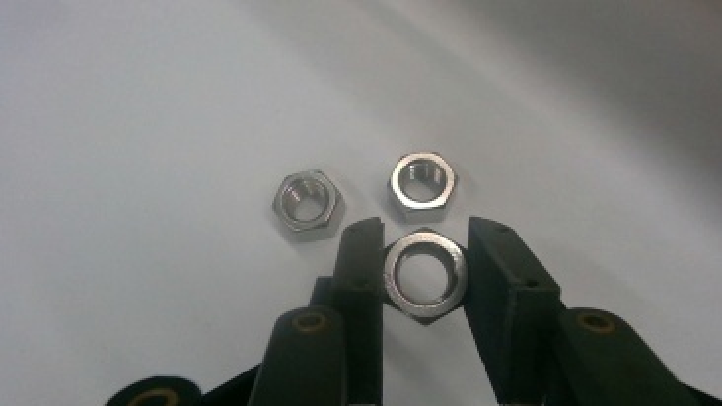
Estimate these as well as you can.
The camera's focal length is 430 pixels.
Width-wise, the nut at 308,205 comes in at 0.8 inches.
